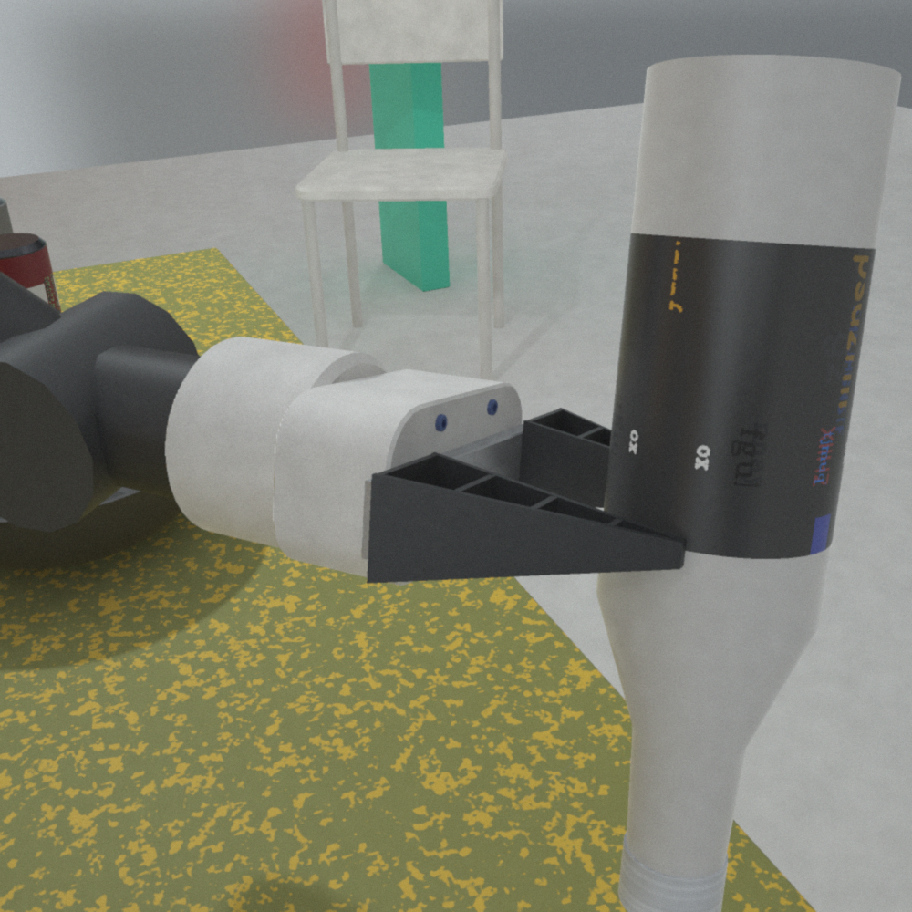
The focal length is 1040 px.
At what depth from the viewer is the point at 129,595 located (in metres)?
0.56

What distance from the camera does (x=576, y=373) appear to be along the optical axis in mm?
2449

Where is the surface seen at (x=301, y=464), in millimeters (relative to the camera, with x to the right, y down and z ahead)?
(-43, 2, 287)

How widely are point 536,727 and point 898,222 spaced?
349.1 centimetres

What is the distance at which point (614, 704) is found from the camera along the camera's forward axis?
473 millimetres

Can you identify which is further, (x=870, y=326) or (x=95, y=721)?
(x=870, y=326)

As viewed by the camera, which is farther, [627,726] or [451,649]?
[451,649]

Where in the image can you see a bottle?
(732, 421)

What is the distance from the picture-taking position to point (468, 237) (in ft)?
11.55

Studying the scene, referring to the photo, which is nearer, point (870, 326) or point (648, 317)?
point (648, 317)

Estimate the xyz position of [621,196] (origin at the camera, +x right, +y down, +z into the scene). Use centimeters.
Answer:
(62.9, -98.6, 395.1)

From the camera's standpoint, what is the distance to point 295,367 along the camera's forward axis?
31.7cm

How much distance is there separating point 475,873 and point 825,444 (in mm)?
228

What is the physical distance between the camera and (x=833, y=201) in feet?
0.77

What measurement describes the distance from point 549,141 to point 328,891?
4.88 meters

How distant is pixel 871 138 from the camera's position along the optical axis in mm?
236

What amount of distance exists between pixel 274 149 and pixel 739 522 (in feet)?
16.73

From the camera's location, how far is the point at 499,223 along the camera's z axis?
260.5cm
